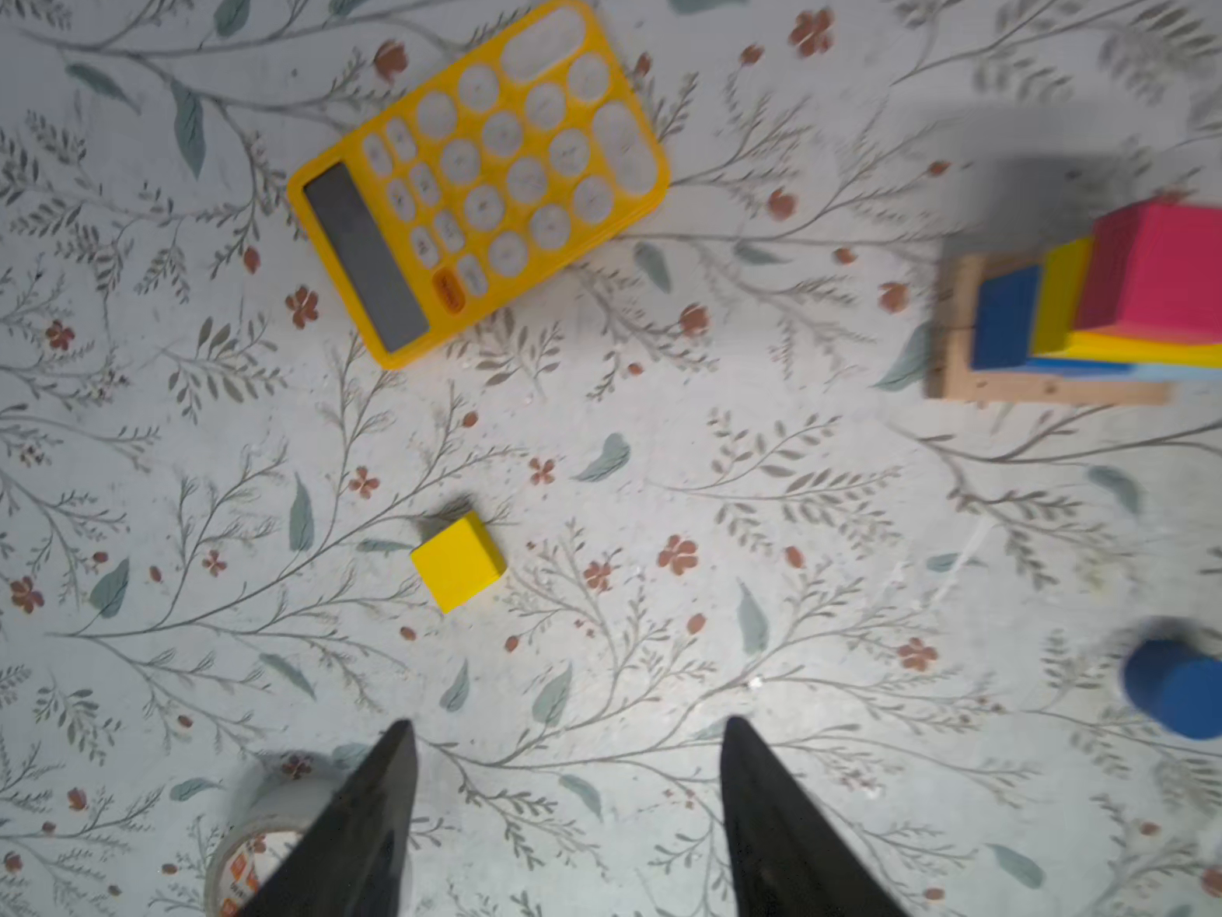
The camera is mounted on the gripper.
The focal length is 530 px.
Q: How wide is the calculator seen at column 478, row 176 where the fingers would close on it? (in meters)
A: 0.087 meters
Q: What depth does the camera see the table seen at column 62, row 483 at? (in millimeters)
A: 262 millimeters
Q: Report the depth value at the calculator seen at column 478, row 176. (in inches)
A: 8.3 inches
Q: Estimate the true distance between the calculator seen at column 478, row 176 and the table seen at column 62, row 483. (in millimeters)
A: 253 millimeters
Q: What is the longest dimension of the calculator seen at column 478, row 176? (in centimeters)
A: 14.0 centimeters
